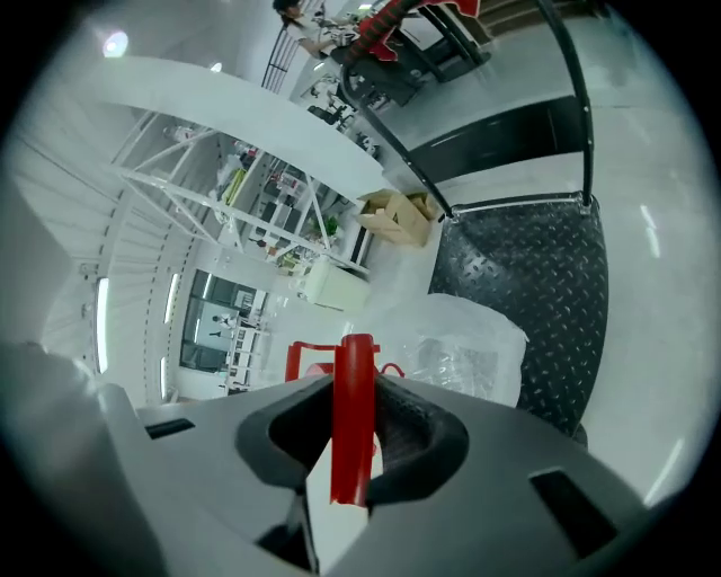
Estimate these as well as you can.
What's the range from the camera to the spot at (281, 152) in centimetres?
77.1 cm

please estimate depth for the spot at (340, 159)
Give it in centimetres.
86.2 cm

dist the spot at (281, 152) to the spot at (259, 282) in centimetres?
517.4 cm

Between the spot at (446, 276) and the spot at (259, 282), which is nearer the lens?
the spot at (446, 276)

